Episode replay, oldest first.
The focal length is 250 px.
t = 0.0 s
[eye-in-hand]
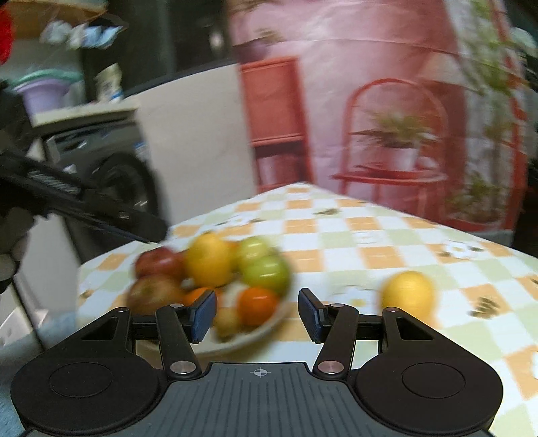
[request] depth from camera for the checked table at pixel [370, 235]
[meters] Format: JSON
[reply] {"result_m": 0.364}
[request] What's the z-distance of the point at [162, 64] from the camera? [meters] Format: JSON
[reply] {"result_m": 1.121}
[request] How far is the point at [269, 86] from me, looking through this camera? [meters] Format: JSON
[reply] {"result_m": 0.734}
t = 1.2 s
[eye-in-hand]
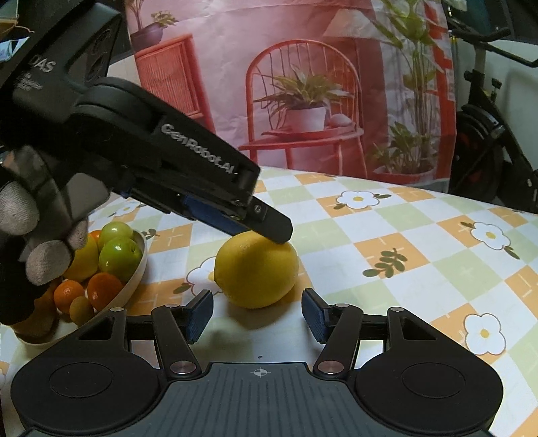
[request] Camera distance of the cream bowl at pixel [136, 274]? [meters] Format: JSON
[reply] {"result_m": 0.203}
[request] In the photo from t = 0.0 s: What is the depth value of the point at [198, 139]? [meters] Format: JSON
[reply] {"result_m": 1.167}
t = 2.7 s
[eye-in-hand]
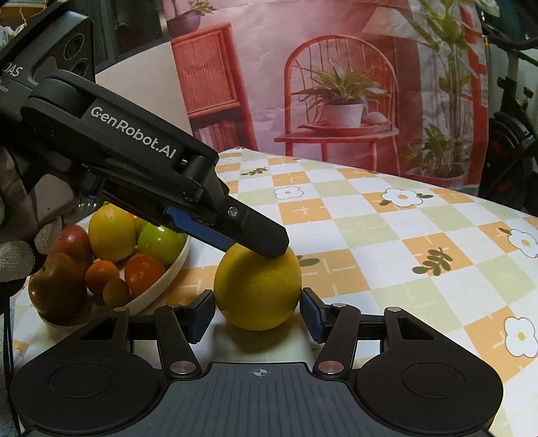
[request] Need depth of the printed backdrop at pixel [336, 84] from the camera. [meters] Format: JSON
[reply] {"result_m": 0.687}
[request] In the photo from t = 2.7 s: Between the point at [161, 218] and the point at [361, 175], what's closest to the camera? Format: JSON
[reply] {"result": "point at [161, 218]"}
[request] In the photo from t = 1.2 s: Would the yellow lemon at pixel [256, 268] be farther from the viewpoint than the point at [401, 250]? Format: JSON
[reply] {"result": false}
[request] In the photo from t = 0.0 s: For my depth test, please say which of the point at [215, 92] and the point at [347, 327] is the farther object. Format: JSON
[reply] {"result": "point at [215, 92]"}
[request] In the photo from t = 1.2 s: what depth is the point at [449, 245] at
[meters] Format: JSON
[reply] {"result_m": 0.194}
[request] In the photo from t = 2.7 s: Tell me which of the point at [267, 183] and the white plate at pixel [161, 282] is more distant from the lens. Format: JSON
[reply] {"result": "point at [267, 183]"}
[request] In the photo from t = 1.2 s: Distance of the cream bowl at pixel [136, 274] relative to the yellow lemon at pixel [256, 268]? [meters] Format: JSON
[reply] {"result_m": 0.121}
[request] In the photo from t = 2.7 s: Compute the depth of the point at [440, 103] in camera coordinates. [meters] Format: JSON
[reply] {"result_m": 0.665}
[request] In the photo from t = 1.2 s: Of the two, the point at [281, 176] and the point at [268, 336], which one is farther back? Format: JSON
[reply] {"result": "point at [281, 176]"}
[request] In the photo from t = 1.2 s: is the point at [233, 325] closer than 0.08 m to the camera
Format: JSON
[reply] {"result": false}
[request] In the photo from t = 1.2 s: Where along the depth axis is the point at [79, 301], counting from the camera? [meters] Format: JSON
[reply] {"result_m": 0.180}
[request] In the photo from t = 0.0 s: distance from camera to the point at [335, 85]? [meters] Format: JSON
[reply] {"result_m": 0.694}
